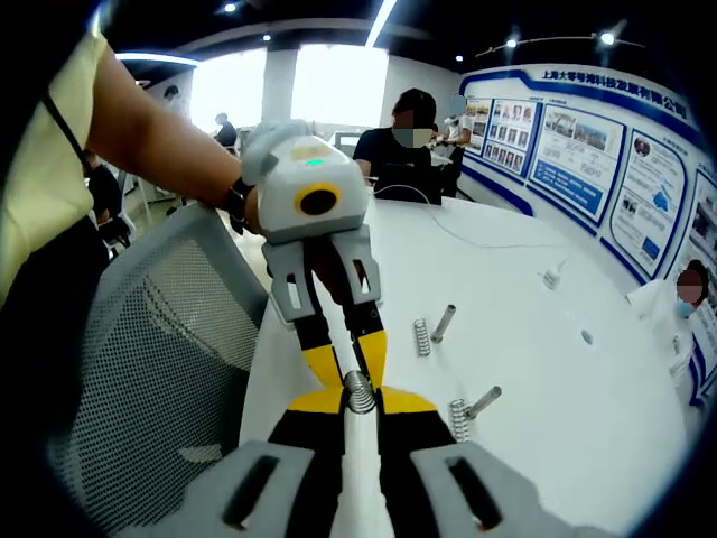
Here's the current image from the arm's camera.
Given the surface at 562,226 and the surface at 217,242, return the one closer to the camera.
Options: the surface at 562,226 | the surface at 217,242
the surface at 217,242
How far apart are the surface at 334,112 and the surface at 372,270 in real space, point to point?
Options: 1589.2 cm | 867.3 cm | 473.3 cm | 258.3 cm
473.3 cm
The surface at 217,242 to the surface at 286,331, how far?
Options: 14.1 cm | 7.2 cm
14.1 cm
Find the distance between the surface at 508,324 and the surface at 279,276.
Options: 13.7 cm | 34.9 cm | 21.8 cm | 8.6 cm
34.9 cm
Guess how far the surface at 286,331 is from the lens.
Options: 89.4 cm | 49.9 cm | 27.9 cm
27.9 cm
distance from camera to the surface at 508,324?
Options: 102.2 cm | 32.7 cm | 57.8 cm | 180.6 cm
32.7 cm
